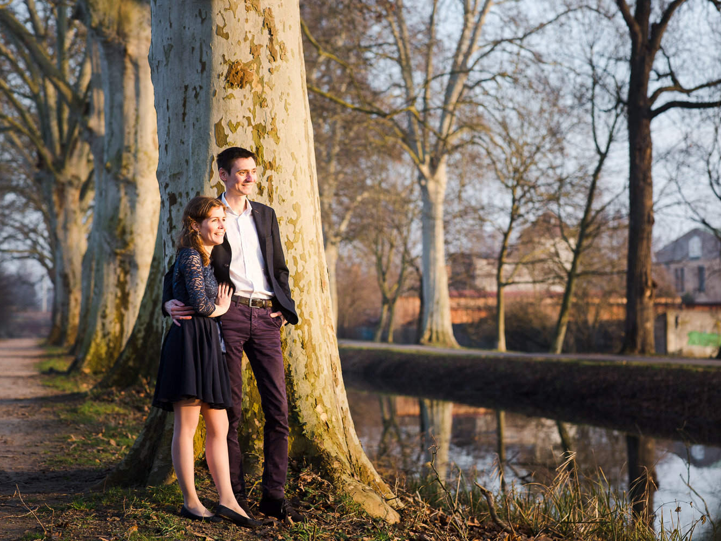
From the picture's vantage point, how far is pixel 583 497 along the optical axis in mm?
5600

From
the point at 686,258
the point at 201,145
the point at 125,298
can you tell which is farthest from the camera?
the point at 686,258

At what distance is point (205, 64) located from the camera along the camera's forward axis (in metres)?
4.47

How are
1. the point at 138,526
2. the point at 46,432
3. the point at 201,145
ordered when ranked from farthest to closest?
the point at 46,432, the point at 201,145, the point at 138,526

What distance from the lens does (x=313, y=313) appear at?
450 cm

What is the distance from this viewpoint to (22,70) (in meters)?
20.1

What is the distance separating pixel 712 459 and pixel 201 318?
7.48m

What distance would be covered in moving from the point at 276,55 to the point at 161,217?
1.35 meters

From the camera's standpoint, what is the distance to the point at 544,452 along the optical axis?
9160 mm

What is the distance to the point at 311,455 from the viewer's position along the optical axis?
4.35m

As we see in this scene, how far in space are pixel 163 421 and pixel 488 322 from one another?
27.6 meters

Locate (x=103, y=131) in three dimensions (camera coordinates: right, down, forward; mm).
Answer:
(-5304, -2871, 14262)

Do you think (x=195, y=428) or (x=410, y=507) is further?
(x=410, y=507)

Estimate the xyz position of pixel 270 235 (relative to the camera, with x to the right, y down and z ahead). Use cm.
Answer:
(-52, -20, 394)

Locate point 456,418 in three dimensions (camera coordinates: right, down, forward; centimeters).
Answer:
(176, 271, 1250)

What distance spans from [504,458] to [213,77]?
6310mm

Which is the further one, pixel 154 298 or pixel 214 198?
pixel 154 298

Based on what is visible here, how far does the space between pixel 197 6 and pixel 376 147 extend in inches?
803

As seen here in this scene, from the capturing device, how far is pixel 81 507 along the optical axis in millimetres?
3918

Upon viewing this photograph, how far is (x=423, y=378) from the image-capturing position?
18448 millimetres

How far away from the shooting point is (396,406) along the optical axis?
14408 millimetres

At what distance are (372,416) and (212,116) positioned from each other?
928 cm

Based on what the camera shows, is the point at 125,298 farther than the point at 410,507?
Yes
